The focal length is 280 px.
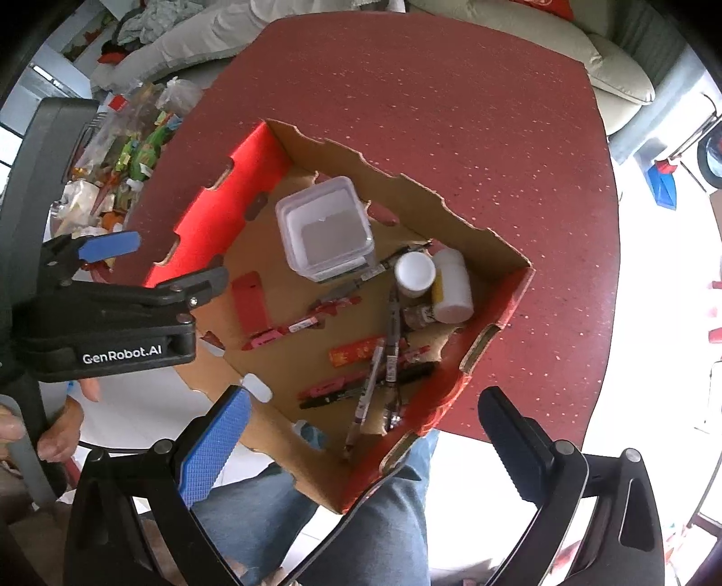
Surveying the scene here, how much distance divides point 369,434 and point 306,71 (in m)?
0.542

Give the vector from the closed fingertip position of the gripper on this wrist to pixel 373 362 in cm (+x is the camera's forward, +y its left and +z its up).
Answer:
(12.5, -0.8, -1.4)

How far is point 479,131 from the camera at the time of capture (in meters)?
0.287

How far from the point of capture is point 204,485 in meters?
0.068

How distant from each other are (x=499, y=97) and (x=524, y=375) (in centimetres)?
38.8

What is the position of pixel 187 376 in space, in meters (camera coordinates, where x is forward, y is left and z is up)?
(0.209, 0.159, -0.062)

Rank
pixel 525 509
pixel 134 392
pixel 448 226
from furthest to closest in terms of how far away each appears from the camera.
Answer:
pixel 134 392 > pixel 525 509 > pixel 448 226

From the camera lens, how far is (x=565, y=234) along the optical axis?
0.849 ft

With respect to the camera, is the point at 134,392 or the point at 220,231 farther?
the point at 134,392

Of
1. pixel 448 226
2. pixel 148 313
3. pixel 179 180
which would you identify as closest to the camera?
pixel 148 313

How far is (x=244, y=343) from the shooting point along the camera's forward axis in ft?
0.950

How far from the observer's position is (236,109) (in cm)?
34.7

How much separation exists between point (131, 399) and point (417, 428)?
1.416 m

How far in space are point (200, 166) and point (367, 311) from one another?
0.348 metres

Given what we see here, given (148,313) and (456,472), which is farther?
(456,472)

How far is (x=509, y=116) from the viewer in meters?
0.284

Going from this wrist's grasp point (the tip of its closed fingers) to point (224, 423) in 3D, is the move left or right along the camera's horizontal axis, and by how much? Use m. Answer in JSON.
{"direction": "left", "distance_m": 0.052}

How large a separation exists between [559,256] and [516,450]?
10.74 inches

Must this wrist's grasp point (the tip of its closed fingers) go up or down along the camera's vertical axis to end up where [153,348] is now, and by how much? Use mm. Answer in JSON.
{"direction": "up", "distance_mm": 21}

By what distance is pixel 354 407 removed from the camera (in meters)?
0.264

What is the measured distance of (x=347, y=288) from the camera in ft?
0.901

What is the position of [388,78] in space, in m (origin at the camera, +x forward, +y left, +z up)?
(0.315, -0.037, 0.348)

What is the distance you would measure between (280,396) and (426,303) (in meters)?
0.178

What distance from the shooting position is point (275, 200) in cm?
30.6

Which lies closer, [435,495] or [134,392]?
[435,495]

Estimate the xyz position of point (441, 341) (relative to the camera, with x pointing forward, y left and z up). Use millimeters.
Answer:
(264, -75, -33)

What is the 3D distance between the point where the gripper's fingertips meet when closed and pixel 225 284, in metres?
0.099
